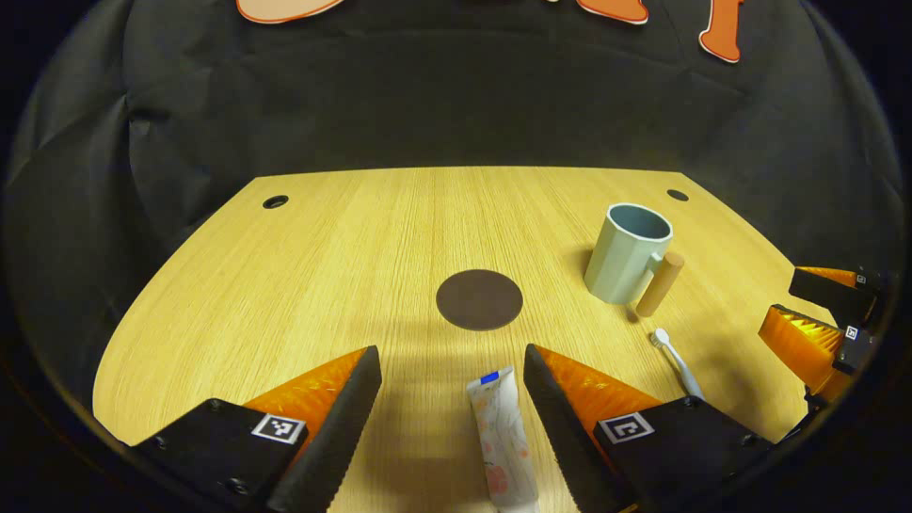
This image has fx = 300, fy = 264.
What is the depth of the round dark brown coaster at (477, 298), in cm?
25.8
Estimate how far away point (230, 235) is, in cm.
31.9
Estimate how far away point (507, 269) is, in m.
0.281
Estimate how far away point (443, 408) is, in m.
0.160
